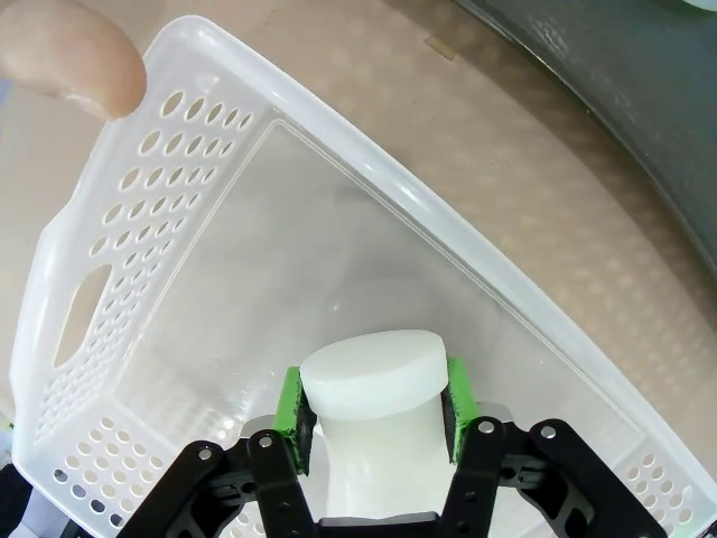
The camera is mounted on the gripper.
(1) distance camera the spot at pixel (410, 135)
(in cm)
Solution: 14.6 centimeters
(2) please estimate depth for the spot at pixel (499, 154)
(in cm)
Solution: 14.5 centimeters
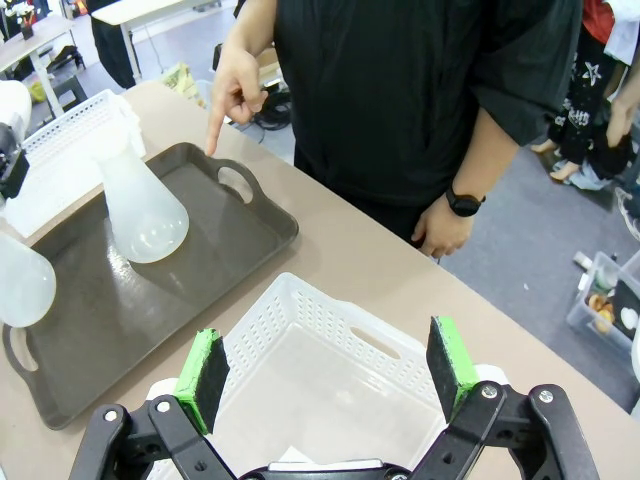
(3) distance camera the spot at pixel (405, 159)
(in cm)
Solution: 47.1 centimeters
(4) please estimate depth for the spot at pixel (133, 345)
(in cm)
Solution: 37.2 centimeters
